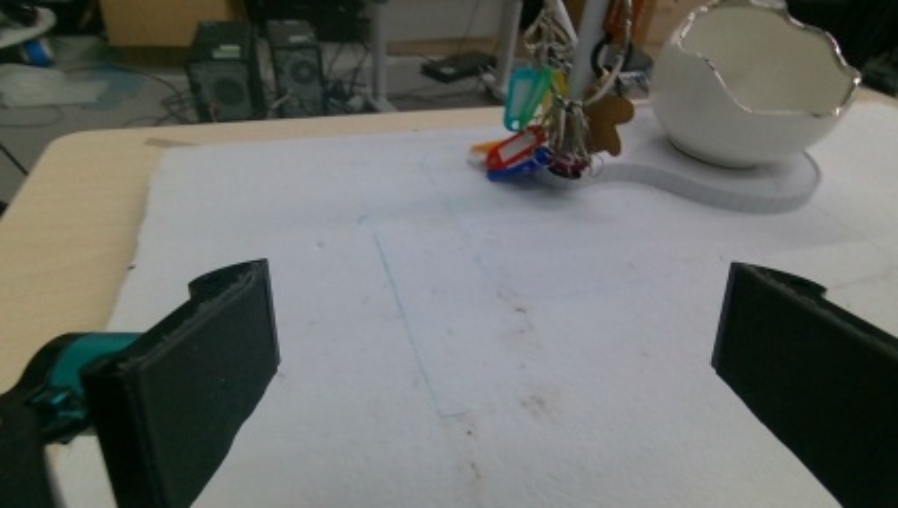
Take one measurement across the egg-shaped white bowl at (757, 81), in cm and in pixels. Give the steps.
Physical span ≈ 12.7 cm
Edge pixels: (677, 28), (814, 142)
Span in pixels = √((814 - 677)² + (142 - 28)²) = 178 px
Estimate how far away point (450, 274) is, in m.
0.262
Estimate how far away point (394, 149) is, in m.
0.364
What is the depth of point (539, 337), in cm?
23.2
